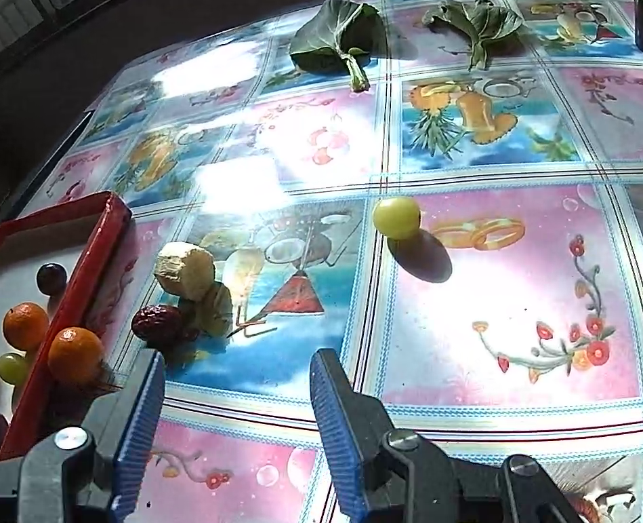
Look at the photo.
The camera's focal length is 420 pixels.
[request] Estimate depth: the green grape located at (397, 217). No need to be exact. Don't use digits.
[reply] two hundred ten millimetres
[request] The pale cube located at (185, 269) is how far from the camera? No need to be exact. Don't use digits.
[reply] two hundred nineteen millimetres
[request] closer to camera: the orange located at (75, 354) or the red-rimmed white tray located at (111, 230)?
[reply] the orange
